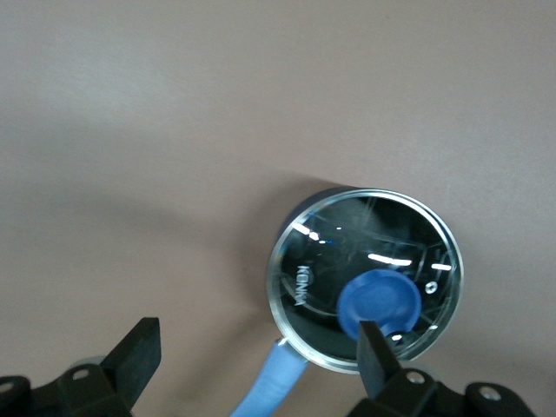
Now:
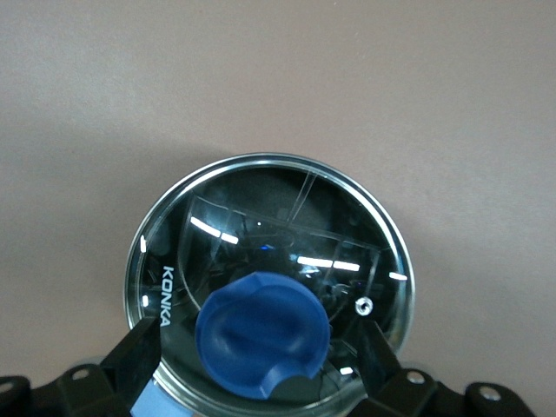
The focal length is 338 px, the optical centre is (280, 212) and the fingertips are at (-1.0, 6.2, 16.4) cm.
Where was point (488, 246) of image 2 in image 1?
[507, 240]
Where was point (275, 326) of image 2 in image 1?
[386, 300]
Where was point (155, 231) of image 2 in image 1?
[288, 242]
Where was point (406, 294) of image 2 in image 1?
[459, 278]
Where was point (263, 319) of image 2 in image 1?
[378, 297]
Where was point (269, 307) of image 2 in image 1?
[382, 290]
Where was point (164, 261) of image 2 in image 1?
[298, 262]
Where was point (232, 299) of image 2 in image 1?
[360, 286]
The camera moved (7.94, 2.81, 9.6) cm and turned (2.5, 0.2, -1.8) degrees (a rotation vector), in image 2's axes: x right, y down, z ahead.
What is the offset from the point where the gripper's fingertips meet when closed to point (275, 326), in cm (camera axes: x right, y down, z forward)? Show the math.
Match in image 1: (386, 300)
Lens distortion: small
Corrected for the turn = (386, 300) rotated by (-2.5, -0.2, 1.8) degrees = (383, 319)
Shift in x = 383 - 275 = 108 px
Pixels from centre = 383 - 280 = 103 px
Depth = (focal length * move right - pixels from centre * move ahead) / shift = (338 * 7.94 - 103 * 9.6) / 108 = (2683.72 - 988.8) / 108 = 1694.92 / 108 = 15.7 cm
Right of the camera = (x - centre x) * depth / focal length = (275 - 280) * 15.7 / 338 = -0.2 cm
Down from the camera = (y - centre y) * depth / focal length = (326 - 212) * 15.7 / 338 = 5.3 cm
Offset = (right, down, depth) - fingertips = (-0.2, 5.3, 15.7) - (-1.0, 6.2, 16.4) = (0.8, -0.9, -0.7) cm
Would the fingertips close on that exact spot? yes
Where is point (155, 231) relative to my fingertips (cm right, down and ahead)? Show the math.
Match in image 1: (288, 242)
Lens distortion: small
Corrected for the turn = (288, 242) rotated by (-2.5, -0.2, 1.8) degrees = (286, 257)
Shift in x = 286 - 155 = 131 px
Pixels from centre = 286 - 280 = 6 px
Depth = (focal length * move right - pixels from centre * move ahead) / shift = (338 * 7.94 - 6 * 9.6) / 131 = (2683.72 - 57.6) / 131 = 2626.12 / 131 = 20.0 cm
Right of the camera = (x - centre x) * depth / focal length = (155 - 280) * 20.0 / 338 = -7.4 cm
Down from the camera = (y - centre y) * depth / focal length = (231 - 212) * 20.0 / 338 = 1.1 cm
Offset = (right, down, depth) - fingertips = (-7.4, 1.1, 20.0) - (-1.0, 6.2, 16.4) = (-6.4, -5.1, 3.6) cm
Would the fingertips close on that exact spot? no
